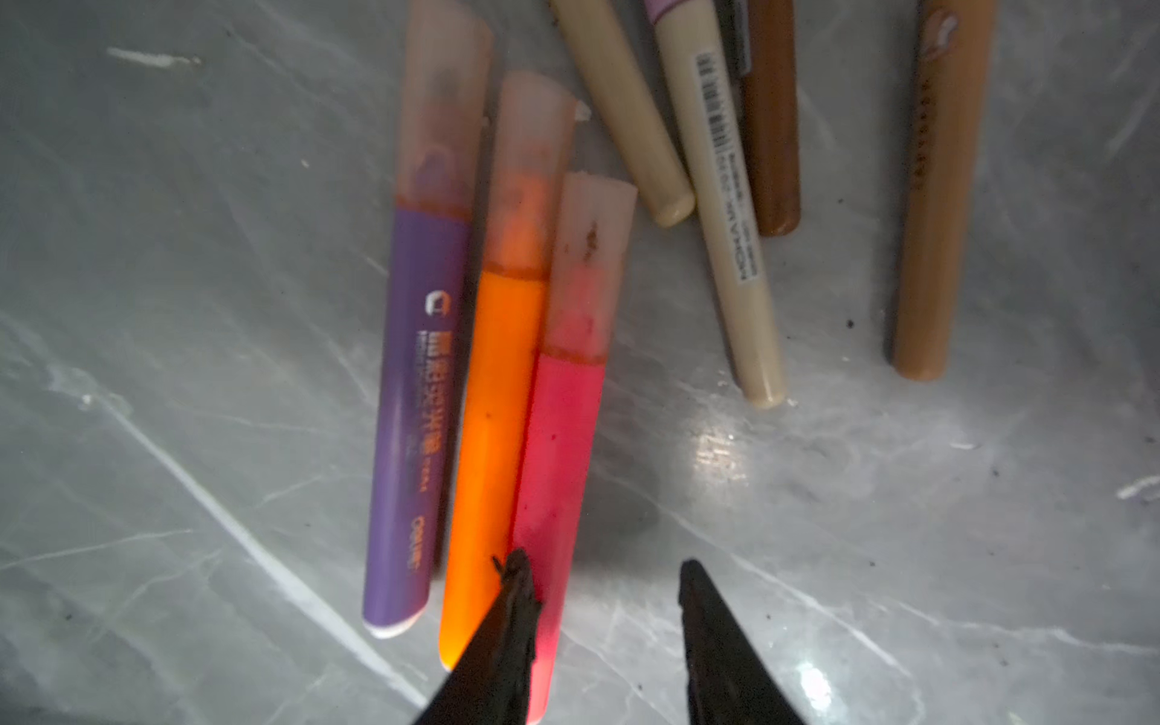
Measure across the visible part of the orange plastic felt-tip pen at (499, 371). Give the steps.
Actual size ≈ 1.4 cm
Edge pixels: (468, 368), (533, 376)
Size in pixels = √((533 − 468)² + (376 − 368)²) = 65 px
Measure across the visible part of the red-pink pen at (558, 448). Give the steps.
Actual size ≈ 1.5 cm
Edge pixels: (526, 442), (590, 454)
Size in pixels = √((590 − 526)² + (454 − 442)²) = 65 px
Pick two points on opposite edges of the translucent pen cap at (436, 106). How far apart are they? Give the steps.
Actual size ≈ 1.6 cm
Edge pixels: (402, 102), (483, 112)
Size in pixels = √((483 − 402)² + (112 − 102)²) = 82 px
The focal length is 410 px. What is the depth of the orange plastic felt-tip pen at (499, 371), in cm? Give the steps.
Distance from the camera = focal length × actual size ÷ size in pixels = 410 × 1.4 ÷ 65 = 8.8 cm
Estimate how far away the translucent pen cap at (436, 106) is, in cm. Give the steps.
Distance from the camera = focal length × actual size ÷ size in pixels = 410 × 1.6 ÷ 82 = 8.0 cm
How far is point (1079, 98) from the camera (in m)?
0.091
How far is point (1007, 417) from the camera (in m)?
0.107
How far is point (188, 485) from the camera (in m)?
0.105
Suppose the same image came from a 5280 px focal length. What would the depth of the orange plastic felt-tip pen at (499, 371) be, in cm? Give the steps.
Distance from the camera = focal length × actual size ÷ size in pixels = 5280 × 1.4 ÷ 65 = 113.7 cm
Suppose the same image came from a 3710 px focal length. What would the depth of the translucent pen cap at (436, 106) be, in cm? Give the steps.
Distance from the camera = focal length × actual size ÷ size in pixels = 3710 × 1.6 ÷ 82 = 72.4 cm
